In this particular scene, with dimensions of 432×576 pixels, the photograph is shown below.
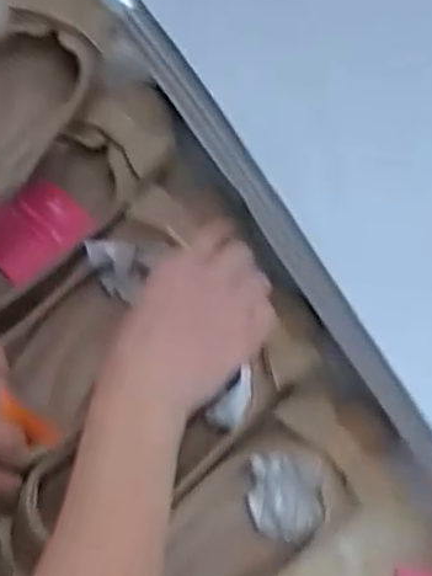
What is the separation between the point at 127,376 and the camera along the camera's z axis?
1.390 feet

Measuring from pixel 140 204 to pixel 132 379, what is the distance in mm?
131

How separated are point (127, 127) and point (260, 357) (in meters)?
0.192

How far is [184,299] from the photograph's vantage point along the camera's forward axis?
449mm

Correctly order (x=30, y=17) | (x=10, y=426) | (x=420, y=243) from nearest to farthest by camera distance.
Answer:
(x=10, y=426) → (x=30, y=17) → (x=420, y=243)

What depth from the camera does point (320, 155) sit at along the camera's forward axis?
77.8 centimetres

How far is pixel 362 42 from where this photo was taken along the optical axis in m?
0.674

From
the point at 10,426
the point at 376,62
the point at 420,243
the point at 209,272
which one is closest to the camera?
the point at 10,426

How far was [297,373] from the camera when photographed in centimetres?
47.2

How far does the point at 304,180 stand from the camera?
803mm

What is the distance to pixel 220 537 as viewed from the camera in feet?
1.522

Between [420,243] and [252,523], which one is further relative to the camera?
[420,243]

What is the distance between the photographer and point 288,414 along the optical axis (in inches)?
18.57

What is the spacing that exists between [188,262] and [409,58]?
0.335 meters

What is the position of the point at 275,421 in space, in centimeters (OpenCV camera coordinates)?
(3.6, 8.3, 46.3)

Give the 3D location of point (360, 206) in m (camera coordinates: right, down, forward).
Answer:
(0.148, -0.085, 0.791)

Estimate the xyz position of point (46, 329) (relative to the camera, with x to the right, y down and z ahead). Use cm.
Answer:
(-12.4, 3.0, 53.3)

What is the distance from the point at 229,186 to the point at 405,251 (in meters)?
0.333

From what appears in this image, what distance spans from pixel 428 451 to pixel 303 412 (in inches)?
3.01

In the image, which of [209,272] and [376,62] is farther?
[376,62]

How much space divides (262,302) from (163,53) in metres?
0.191

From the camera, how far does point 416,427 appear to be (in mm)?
448
